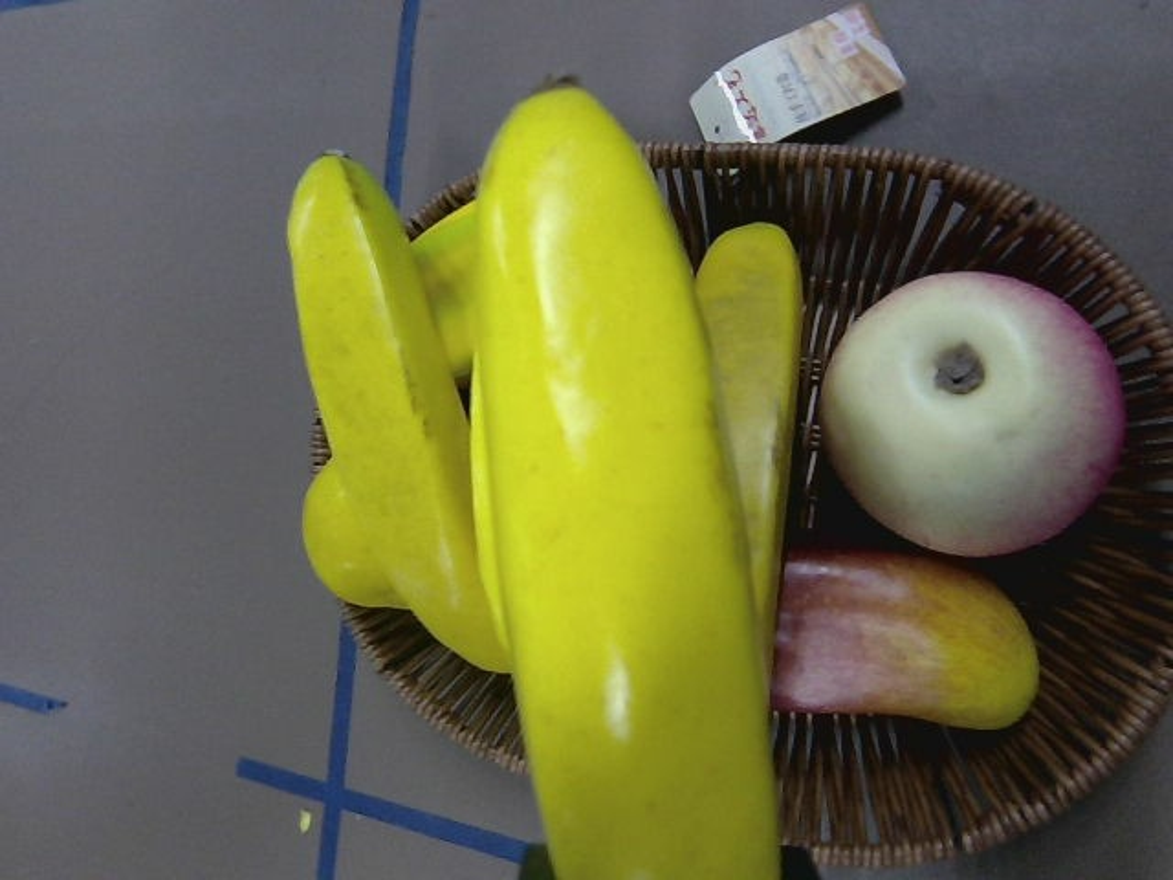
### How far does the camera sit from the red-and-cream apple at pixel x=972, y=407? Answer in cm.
22

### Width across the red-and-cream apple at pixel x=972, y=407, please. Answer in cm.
8

